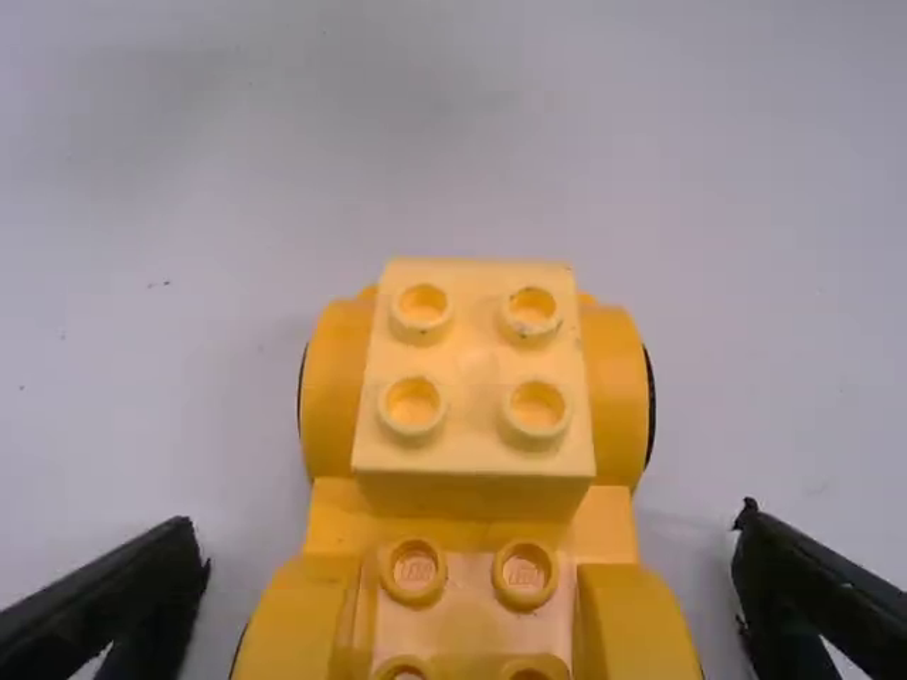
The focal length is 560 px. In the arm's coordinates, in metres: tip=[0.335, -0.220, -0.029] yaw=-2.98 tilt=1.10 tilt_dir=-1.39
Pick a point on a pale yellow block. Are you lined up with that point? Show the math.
Pale yellow block: at (475, 411)
Where the gripper would land if lowered straight down: (468, 546)
Offset right in the image ≈ 0.003 m
Offset up in the image ≈ 0.010 m
Image right, in the arm's axes = (cos(yaw), sin(yaw)) = (cos(-2.98), sin(-2.98)) = (-0.987, -0.161)
Image up, in the arm's axes = (-sin(yaw), cos(yaw)) = (0.161, -0.987)
Move = offset right * image right + offset up * image up = 0.003 * (-0.987, -0.161) + 0.010 * (0.161, -0.987) = (-0.001, -0.010) m
New position = tip + move = (0.335, -0.220) + (-0.001, -0.010) = (0.334, -0.230) m
Distance to move = sqrt((-0.001)^2 + (-0.010)^2) = 0.010 m
Lined up (within 0.02 m)? 0.010 < 0.02, so yes
